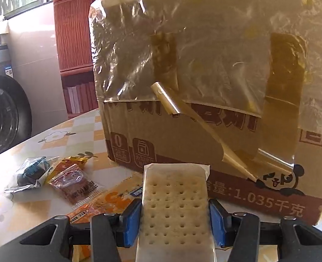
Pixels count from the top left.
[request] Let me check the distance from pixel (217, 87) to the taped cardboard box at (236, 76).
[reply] 2 cm
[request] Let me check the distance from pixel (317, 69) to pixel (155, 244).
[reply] 16 cm
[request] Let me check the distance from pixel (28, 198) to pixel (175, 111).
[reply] 23 cm
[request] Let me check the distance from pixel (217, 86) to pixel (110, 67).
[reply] 14 cm
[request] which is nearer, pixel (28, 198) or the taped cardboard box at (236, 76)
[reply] the taped cardboard box at (236, 76)
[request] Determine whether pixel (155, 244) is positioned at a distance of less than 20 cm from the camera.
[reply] yes
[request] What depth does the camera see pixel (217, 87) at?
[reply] 18 cm
